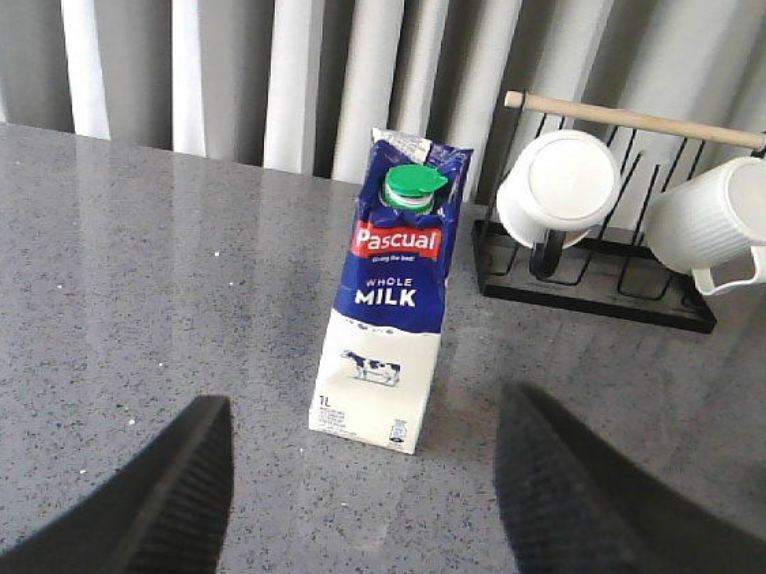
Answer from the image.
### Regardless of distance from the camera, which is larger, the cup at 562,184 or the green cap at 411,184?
cup

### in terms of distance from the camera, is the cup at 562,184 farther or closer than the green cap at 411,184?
farther

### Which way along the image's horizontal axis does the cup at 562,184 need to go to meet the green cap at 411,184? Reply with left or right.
left

